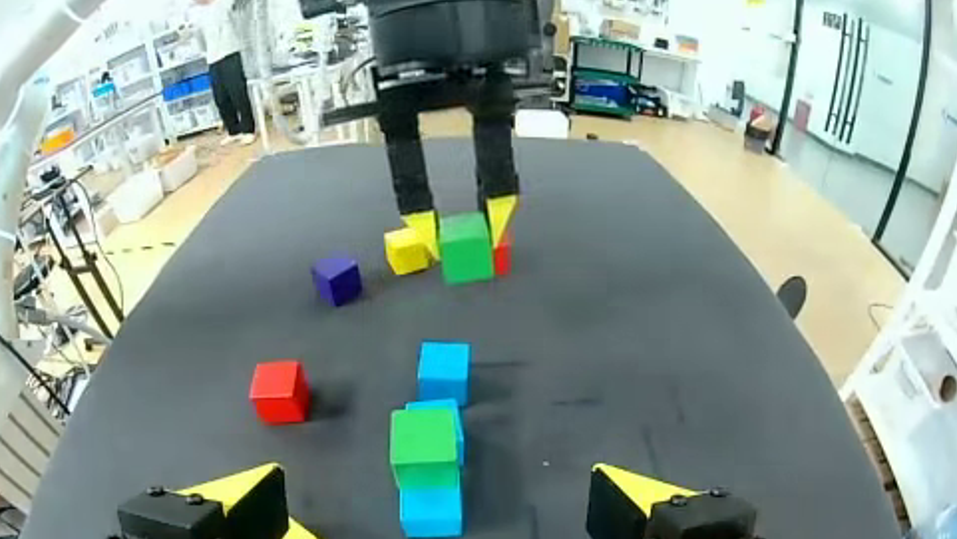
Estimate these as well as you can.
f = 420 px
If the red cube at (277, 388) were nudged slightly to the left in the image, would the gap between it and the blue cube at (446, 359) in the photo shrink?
No
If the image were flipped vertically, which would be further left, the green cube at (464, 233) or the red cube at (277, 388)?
The red cube
